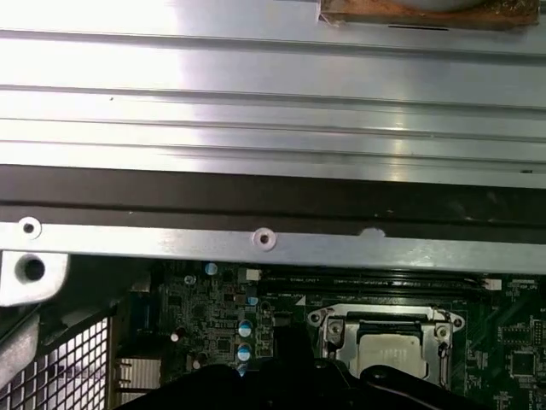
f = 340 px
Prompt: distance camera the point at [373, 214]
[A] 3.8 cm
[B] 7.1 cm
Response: B

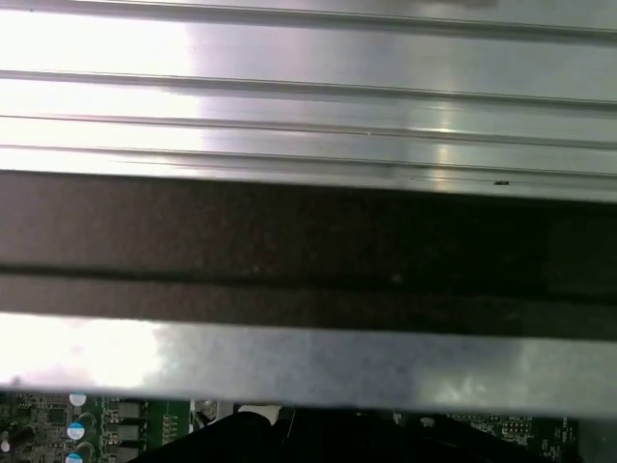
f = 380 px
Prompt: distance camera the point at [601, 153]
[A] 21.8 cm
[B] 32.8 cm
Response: A

